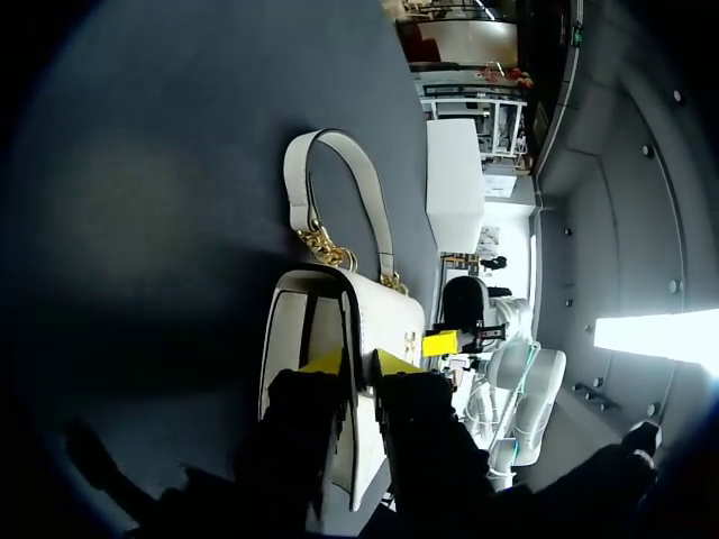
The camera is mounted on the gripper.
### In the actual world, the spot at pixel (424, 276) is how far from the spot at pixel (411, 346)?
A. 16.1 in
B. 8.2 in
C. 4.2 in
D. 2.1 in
A

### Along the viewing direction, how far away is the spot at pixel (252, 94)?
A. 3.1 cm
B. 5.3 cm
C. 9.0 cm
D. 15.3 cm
C

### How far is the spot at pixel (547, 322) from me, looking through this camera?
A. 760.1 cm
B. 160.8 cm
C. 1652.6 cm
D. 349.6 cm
D

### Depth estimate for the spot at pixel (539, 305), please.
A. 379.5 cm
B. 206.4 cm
A

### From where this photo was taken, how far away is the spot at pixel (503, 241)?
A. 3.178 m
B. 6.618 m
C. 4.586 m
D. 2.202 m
C

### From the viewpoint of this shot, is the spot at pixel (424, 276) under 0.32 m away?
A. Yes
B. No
B

